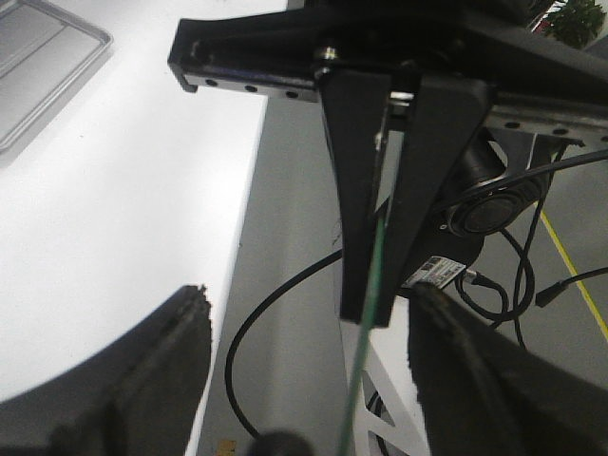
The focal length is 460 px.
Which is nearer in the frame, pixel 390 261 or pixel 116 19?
pixel 390 261

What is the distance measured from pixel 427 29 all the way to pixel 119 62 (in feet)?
1.419

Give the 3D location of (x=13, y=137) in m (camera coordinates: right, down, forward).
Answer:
(-0.218, -0.052, 0.352)

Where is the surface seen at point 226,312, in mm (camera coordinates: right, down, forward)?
(-57, 77, 343)

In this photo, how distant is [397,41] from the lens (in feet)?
0.485

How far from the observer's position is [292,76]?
0.529 ft

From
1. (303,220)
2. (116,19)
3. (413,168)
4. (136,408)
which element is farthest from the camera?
(303,220)

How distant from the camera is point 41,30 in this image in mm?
458

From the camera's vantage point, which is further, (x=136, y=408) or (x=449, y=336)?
(x=449, y=336)

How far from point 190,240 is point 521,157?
0.262 m

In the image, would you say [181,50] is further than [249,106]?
No

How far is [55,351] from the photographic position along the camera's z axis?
26.5cm

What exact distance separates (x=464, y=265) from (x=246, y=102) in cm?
31.2

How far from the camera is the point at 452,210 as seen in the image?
366mm

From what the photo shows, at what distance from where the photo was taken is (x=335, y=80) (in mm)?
143

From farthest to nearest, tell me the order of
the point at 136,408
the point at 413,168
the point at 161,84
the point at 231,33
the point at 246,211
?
1. the point at 161,84
2. the point at 246,211
3. the point at 231,33
4. the point at 413,168
5. the point at 136,408

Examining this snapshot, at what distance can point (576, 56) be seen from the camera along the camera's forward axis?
0.142 metres

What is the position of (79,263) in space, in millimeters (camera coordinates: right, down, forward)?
(-149, 37, 310)

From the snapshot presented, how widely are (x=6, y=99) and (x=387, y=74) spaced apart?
35.6 centimetres

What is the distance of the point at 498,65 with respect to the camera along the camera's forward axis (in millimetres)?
142

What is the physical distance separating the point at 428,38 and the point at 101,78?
0.400 meters

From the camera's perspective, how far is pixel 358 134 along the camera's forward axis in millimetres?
139

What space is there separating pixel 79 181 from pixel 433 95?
0.304 meters
